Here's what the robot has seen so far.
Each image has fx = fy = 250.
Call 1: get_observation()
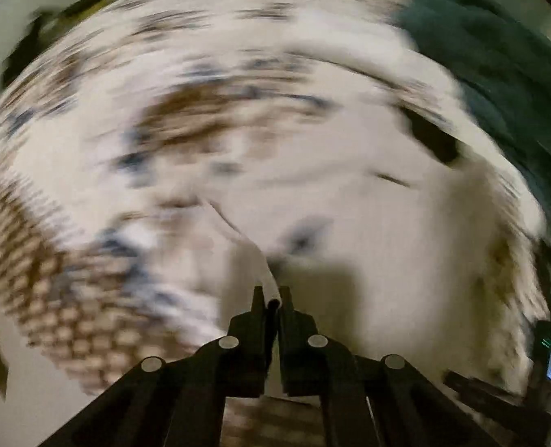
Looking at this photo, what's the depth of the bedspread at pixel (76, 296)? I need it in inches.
7.8 in
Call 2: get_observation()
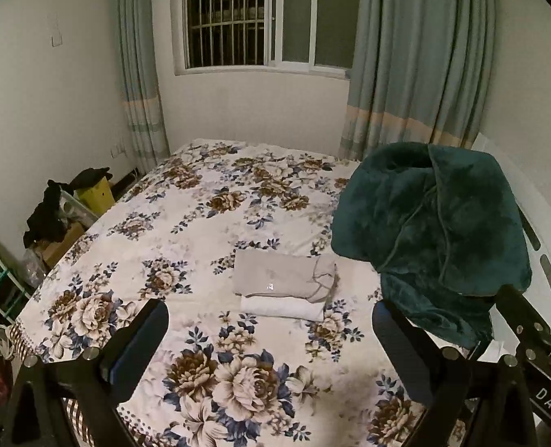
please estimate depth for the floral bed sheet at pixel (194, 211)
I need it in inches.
39.5 in
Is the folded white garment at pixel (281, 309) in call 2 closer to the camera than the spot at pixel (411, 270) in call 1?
No
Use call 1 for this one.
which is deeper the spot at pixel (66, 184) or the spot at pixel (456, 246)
The spot at pixel (456, 246)
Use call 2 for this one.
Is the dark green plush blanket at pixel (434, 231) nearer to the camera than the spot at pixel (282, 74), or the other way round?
The dark green plush blanket at pixel (434, 231)
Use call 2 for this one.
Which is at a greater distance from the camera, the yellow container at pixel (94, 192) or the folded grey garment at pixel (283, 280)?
The yellow container
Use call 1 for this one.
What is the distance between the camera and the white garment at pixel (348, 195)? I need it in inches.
11.0 in
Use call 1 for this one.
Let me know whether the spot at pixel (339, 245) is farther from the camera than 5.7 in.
Yes
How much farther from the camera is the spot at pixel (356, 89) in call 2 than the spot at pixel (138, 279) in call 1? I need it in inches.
39.3 in
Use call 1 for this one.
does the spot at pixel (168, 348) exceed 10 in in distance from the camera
No
